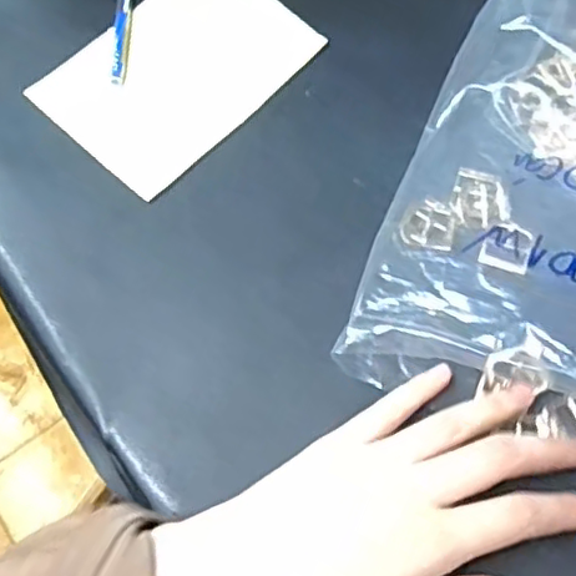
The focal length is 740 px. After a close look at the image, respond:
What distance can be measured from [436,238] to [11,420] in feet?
2.726

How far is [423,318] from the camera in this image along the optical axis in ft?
1.109

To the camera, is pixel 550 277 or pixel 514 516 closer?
pixel 514 516

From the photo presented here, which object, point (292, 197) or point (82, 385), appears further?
point (292, 197)

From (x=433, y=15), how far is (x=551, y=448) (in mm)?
262

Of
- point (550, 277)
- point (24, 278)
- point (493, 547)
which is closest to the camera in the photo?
point (493, 547)

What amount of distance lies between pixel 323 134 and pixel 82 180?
0.137m

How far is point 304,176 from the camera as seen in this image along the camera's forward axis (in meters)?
0.407

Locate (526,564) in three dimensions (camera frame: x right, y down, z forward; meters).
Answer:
(0.097, 0.112, 0.308)

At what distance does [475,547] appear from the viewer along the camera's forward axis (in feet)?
0.975

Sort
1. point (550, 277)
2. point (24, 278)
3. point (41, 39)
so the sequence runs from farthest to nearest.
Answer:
point (41, 39) > point (24, 278) > point (550, 277)

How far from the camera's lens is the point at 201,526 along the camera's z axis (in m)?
0.305

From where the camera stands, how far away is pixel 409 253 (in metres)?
0.353

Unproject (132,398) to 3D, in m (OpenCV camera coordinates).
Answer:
(-0.075, 0.053, 0.356)

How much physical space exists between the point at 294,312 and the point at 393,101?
136mm

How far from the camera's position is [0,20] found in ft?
1.499

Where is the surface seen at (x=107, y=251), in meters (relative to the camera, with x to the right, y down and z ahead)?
(-0.096, -0.020, 0.388)

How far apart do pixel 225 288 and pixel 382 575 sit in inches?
6.37

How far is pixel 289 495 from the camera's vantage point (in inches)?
12.39

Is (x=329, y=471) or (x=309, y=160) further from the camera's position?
(x=309, y=160)

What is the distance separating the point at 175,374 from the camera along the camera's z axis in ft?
1.182

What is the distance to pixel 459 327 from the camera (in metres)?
0.332
